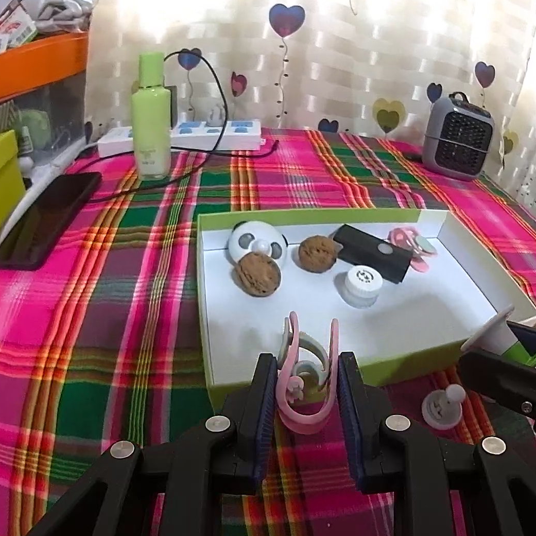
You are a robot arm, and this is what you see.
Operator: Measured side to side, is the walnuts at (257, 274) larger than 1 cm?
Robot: yes
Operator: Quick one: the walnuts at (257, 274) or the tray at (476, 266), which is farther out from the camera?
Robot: The tray is further away.
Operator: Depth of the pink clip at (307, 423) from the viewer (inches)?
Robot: The pink clip at (307, 423) sits about 4.3 in away.
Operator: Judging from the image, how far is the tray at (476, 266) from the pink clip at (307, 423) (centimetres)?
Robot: 23.3 cm or so.
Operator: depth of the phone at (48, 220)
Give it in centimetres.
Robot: 24.0 cm or so.
